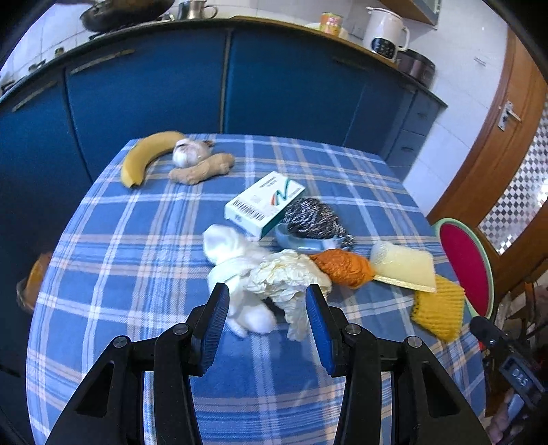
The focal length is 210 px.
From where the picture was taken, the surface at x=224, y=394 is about 0.120 m away.
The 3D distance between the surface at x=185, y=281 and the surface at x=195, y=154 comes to 0.178 m.
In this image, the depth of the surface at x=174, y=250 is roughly 0.193 m.
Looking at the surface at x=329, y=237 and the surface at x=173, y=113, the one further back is the surface at x=173, y=113.
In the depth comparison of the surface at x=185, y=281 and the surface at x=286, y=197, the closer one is the surface at x=185, y=281.
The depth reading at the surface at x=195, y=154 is 0.264 m.
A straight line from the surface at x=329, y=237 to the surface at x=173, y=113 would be 0.450 m long.
